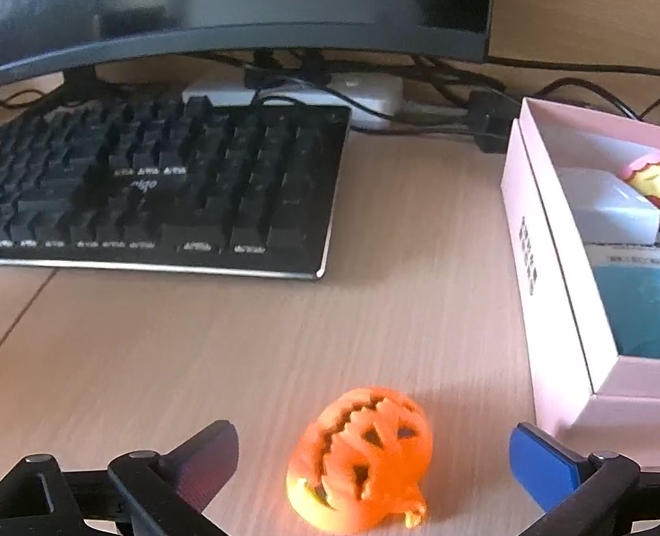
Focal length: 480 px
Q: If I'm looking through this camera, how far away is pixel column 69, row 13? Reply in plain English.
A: The distance between the lens and pixel column 69, row 13 is 0.285 meters.
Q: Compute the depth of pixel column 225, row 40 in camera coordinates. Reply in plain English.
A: Seen from the camera, pixel column 225, row 40 lies at a depth of 0.284 meters.
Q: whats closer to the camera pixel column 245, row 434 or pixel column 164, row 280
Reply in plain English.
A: Checking pixel column 245, row 434 against pixel column 164, row 280, the one with less depth is pixel column 245, row 434.
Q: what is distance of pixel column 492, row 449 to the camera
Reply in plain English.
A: In camera coordinates, pixel column 492, row 449 has a depth of 0.171 meters.
